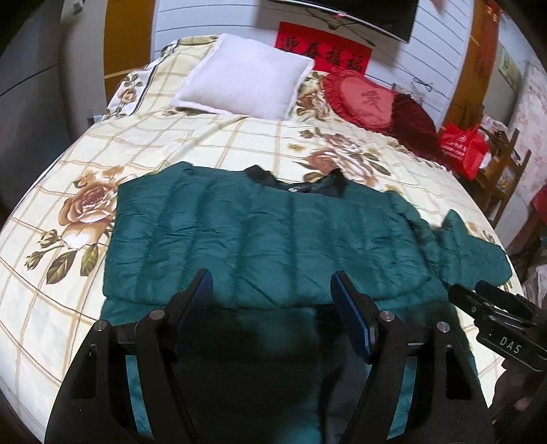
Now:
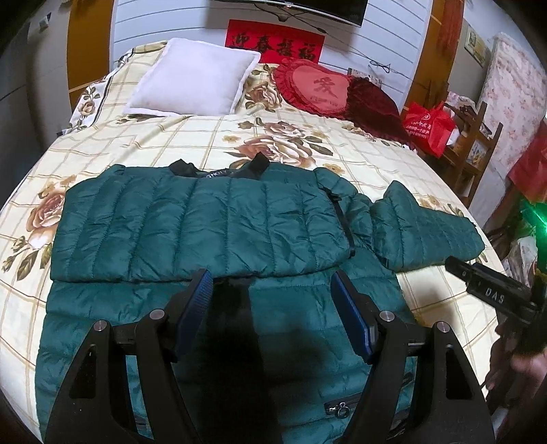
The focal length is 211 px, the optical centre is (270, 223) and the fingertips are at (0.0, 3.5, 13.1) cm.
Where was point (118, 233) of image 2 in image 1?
[209, 249]
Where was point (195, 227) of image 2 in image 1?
[300, 248]
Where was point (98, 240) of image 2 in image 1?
[181, 256]
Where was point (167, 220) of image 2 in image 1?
[270, 239]
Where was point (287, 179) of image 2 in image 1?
[367, 201]
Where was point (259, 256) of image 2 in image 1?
[360, 281]
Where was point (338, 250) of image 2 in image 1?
[420, 276]
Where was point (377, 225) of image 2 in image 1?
[444, 254]
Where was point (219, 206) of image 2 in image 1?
[321, 227]
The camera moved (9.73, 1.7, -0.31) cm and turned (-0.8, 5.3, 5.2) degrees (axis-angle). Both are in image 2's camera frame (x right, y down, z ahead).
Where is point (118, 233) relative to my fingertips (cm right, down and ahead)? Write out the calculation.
Match in image 1: (209, 249)
Lens distortion: too large to triangulate
Depth by eye: about 19.1 cm
Right of the camera: about -17.0 cm
Down from the camera: about 1.1 cm
From the fingertips = (right, down, depth) - fingertips = (-17.0, 1.1, 19.1) - (0.0, 3.5, 13.1) = (-17.0, -2.4, 6.0) cm
Is that point where the fingertips would close? no
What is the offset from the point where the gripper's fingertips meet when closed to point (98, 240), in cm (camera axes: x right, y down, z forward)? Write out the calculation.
Match in image 1: (181, 256)
Lens distortion: too large to triangulate
Depth by eye: about 18.0 cm
Right of the camera: about -19.6 cm
Down from the camera: about 1.9 cm
From the fingertips = (right, down, depth) - fingertips = (-19.6, 1.9, 18.0) - (0.0, 3.5, 13.1) = (-19.6, -1.6, 4.9) cm
Is that point where the fingertips would close? no
